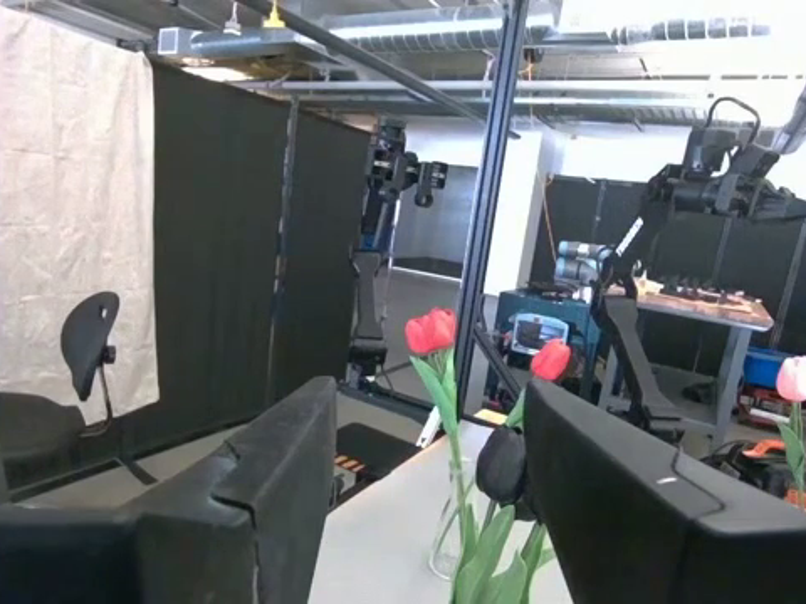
Tool tip moves 30 centimeters along its heading. Still short of the leaf located at (472, 577) afterwards?
no

Sideways move to line up with the leaf located at (472, 577), please. Roughly is fine.
5 centimeters right

How far is the leaf located at (472, 577) displaced vertically from the end effector's aim, in the end effector frame? Roughly is fine.
23 centimeters down

